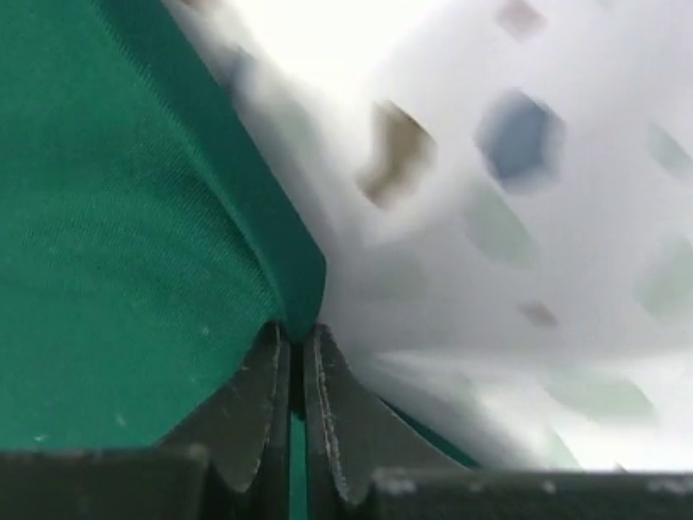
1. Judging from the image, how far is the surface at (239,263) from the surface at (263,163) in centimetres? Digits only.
2.1
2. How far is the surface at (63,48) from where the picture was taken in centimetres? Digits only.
12.4
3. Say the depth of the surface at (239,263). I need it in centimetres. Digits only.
13.5
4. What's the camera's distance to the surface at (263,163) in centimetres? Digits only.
12.7
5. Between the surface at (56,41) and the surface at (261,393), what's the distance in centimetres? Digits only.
7.8
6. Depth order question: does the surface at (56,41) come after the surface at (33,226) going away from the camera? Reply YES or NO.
NO
